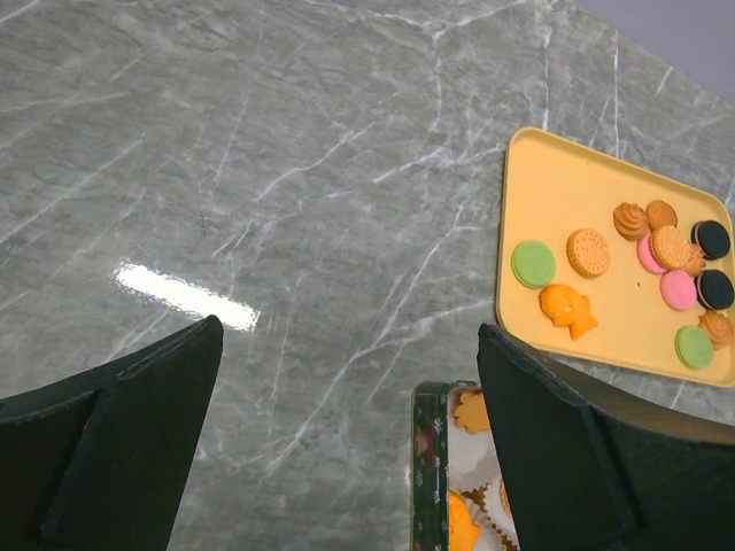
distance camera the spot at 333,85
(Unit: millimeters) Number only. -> 399
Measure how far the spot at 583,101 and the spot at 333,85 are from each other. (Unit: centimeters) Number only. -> 29.4
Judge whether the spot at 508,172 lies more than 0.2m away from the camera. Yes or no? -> Yes.
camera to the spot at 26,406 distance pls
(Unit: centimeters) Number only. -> 7.6
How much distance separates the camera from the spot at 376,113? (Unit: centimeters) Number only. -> 40.8
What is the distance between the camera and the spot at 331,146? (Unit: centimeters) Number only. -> 38.6
